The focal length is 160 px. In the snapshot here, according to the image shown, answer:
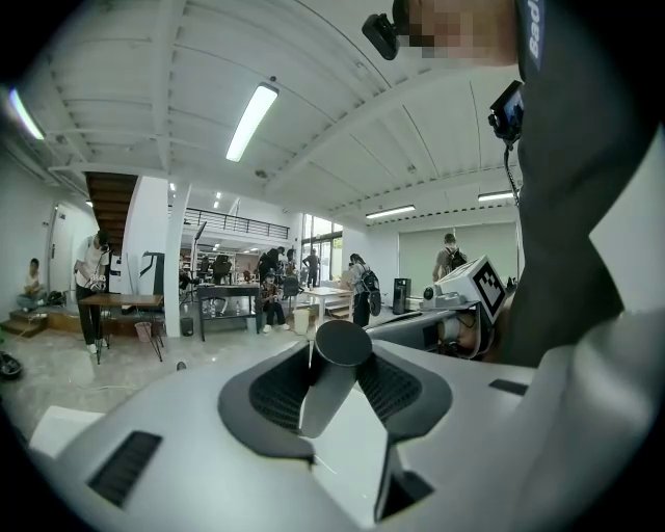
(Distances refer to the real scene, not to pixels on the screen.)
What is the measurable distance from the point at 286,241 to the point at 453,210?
5.542 meters

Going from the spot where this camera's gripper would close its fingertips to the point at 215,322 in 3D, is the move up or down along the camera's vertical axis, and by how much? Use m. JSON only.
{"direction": "down", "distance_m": 1.154}

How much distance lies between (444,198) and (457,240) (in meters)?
1.506

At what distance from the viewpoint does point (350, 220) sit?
4.859 m

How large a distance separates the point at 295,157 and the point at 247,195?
139.7 centimetres

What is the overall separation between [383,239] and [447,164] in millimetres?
3359

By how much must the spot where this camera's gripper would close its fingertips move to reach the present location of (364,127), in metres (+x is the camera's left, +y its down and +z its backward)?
(-0.372, -1.726, -1.408)

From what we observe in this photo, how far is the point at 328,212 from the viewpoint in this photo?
429.0cm

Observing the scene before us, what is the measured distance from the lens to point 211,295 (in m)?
2.071

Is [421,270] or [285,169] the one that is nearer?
[285,169]

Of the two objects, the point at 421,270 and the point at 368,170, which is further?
the point at 421,270

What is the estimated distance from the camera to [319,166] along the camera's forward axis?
7.817 ft

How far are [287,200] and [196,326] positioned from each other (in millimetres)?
3319

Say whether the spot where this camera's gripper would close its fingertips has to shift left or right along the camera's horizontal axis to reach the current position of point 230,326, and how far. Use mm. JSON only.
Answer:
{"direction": "left", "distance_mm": 2042}

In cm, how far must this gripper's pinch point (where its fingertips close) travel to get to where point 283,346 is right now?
255.7

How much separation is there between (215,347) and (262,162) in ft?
9.869

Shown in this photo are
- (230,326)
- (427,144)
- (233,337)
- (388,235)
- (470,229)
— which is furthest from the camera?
(388,235)

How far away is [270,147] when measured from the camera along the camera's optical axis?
1.875 m

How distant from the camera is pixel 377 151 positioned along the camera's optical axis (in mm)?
1921

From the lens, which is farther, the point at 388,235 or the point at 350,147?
the point at 388,235

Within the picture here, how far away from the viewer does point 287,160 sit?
220.8 cm

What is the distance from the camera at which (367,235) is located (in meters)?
5.621

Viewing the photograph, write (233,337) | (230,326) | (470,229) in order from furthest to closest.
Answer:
(470,229) > (230,326) > (233,337)

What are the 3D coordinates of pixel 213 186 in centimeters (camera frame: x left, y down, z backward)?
(219.3, -145.2, -230.1)

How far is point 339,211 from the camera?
4081 mm

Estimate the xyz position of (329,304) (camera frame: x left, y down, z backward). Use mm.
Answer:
(86, 1194, -4605)

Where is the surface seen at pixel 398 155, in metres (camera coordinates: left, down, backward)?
(-0.970, -1.626, -1.942)
